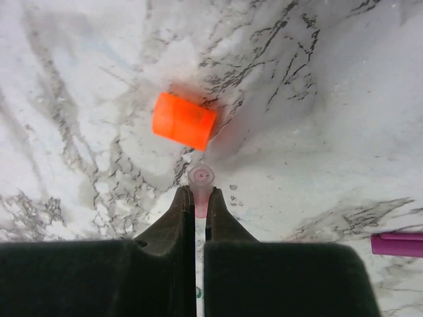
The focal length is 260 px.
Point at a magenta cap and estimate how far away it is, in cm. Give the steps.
Pixel: (397, 243)
Endpoints: (396, 256), (397, 233)
Span in pixels = √((397 - 396)² + (256 - 233)²) = 23 px
True span ≈ 1.5 cm
Depth = focal length · true span / span in pixels = 260 · 1.5 / 23 = 17.0 cm
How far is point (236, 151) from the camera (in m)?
0.153
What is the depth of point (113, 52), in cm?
13.3
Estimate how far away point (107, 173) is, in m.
0.212
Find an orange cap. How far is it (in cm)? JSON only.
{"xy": [183, 121], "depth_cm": 13.1}
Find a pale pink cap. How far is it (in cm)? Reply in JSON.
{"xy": [200, 178], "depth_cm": 13.7}
